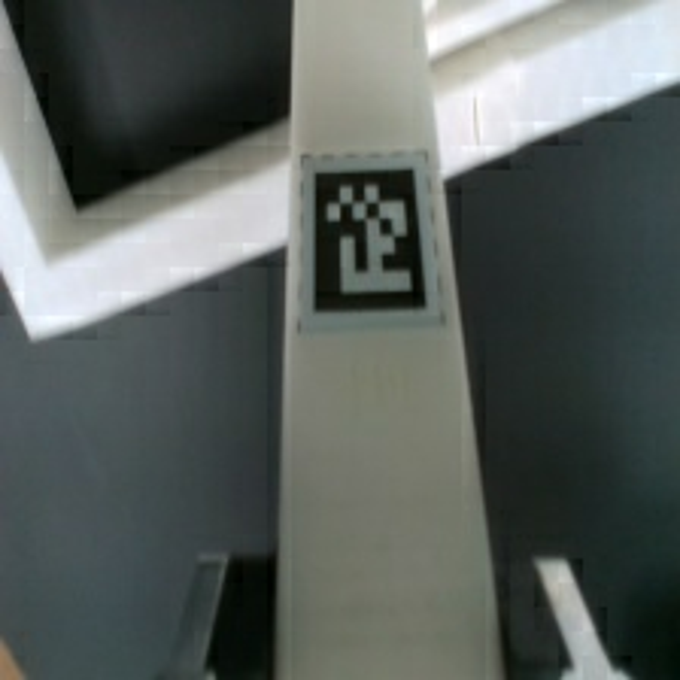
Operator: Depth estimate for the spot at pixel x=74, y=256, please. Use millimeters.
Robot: Around 209 mm.
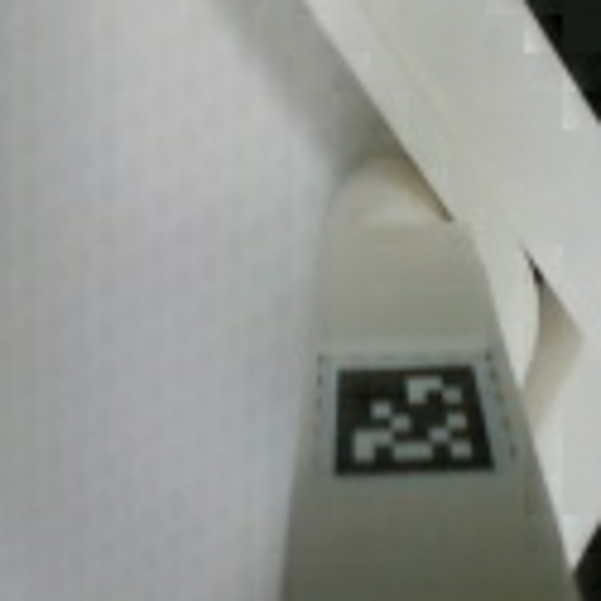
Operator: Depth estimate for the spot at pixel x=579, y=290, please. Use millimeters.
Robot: Around 153 mm.
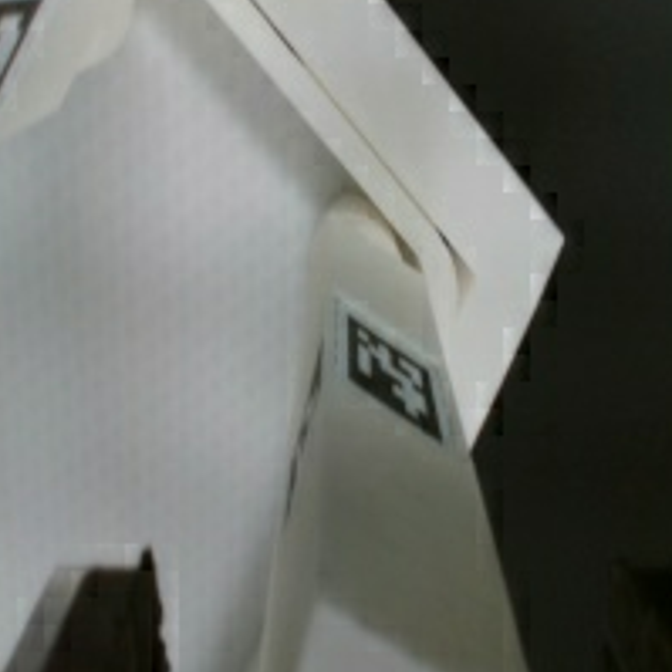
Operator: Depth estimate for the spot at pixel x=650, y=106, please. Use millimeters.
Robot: Around 187 mm.
